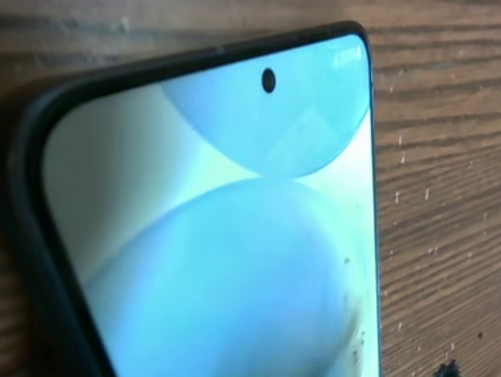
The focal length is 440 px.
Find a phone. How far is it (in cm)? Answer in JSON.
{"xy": [181, 179], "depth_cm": 6.9}
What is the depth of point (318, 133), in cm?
8.7
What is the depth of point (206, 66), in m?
0.069
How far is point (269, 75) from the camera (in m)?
0.076
